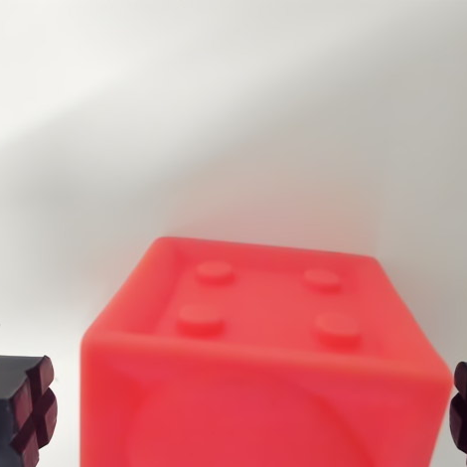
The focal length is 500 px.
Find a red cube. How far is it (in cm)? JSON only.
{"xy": [237, 360], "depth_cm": 7.3}
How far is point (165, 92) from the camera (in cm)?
10.8
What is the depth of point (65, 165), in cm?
11.2
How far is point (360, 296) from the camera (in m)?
0.097
